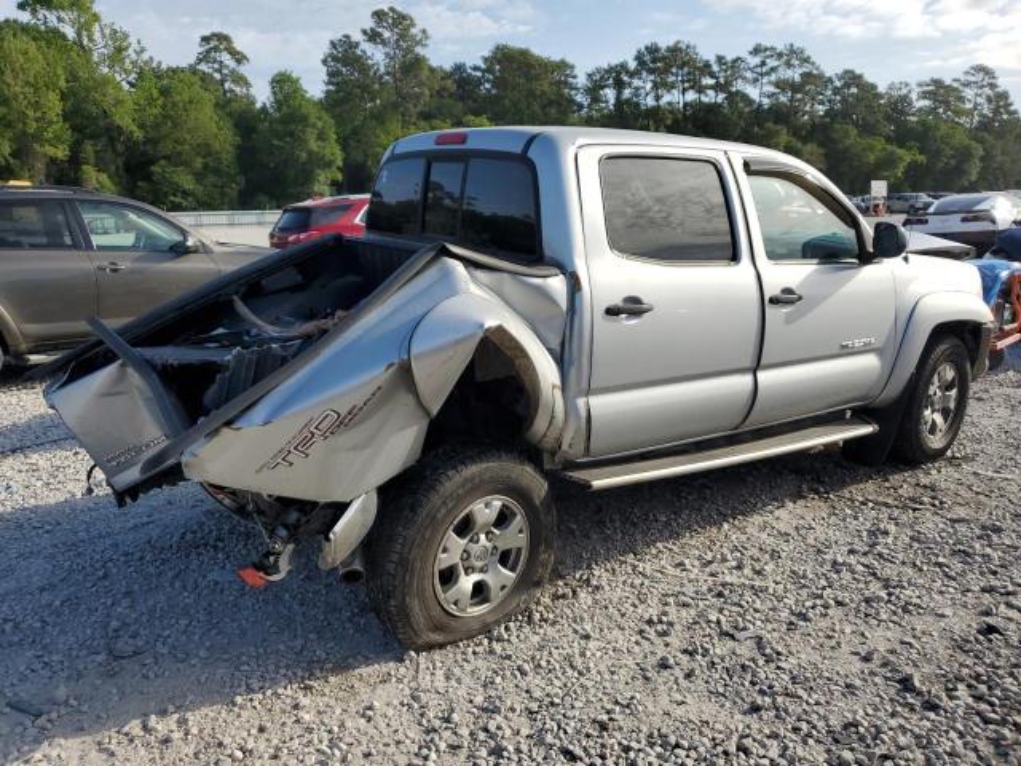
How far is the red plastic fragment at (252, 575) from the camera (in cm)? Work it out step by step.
Edge pixels: (242, 568), (265, 586)
Actual size ≈ 10.6 cm
Apparent size = √((265 − 242)² + (586 − 568)²) = 29 px
Focal length ≈ 880 px
Depth = focal length × actual size / apparent size = 880 × 10.6 / 29 = 321.7 cm
